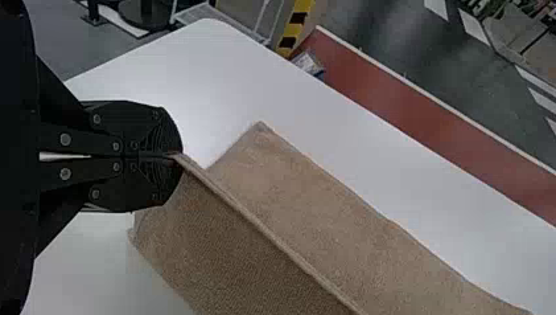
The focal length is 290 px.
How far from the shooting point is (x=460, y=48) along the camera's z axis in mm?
4498

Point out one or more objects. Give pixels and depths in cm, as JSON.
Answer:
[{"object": "towel", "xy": [296, 203], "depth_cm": 31.6}]

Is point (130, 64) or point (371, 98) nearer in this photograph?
point (130, 64)

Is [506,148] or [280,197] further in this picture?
[506,148]

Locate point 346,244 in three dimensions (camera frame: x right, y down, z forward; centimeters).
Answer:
(7.4, 9.3, 30.7)

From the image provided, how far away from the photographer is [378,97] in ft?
7.815

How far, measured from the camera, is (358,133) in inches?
17.75

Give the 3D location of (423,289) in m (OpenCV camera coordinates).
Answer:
(0.157, 0.142, 0.306)

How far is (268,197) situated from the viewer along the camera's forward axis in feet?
1.007

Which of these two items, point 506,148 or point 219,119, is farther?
point 506,148

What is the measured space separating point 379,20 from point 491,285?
410.4 cm

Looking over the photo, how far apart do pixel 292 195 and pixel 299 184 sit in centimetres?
1.8

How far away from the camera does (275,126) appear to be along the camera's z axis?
0.388 metres

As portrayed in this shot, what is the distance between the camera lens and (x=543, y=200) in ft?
7.702

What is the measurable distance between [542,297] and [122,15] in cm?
208.5

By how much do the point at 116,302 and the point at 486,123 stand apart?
11.737 ft

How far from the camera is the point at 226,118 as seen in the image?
362 mm

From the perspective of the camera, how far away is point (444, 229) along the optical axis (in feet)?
1.280
